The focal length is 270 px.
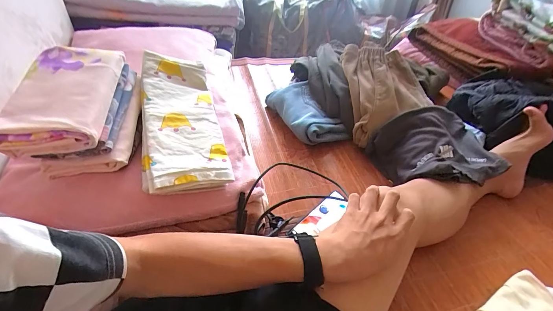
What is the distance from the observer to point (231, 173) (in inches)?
18.05

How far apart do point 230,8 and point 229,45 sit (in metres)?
0.133

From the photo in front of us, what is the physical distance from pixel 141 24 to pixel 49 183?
61.8cm

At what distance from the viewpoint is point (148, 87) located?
0.517m

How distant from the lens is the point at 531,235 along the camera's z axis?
62.6 centimetres

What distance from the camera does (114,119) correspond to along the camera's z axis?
454 mm

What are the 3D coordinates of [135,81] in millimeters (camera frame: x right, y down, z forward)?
(-274, -143, 533)

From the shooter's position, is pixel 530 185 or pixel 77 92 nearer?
pixel 77 92

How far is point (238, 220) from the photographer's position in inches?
19.69

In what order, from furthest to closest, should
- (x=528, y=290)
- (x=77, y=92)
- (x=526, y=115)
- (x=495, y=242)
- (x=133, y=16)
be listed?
(x=133, y=16)
(x=526, y=115)
(x=495, y=242)
(x=528, y=290)
(x=77, y=92)

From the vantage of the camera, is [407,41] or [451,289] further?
[407,41]

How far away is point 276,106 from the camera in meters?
0.838

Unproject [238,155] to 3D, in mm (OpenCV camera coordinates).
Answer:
(-75, 0, 548)

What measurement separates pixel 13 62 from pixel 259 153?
0.537 m

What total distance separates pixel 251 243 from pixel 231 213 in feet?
0.514

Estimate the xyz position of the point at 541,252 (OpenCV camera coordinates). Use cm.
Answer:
(57.2, 21.0, 59.4)

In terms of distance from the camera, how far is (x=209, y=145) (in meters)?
0.481

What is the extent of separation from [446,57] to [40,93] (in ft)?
4.233

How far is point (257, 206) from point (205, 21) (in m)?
0.802

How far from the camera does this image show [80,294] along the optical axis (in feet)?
0.837

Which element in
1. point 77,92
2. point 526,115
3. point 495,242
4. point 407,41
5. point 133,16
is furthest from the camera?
point 407,41

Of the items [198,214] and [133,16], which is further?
[133,16]

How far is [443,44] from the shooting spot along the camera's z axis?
1130 mm
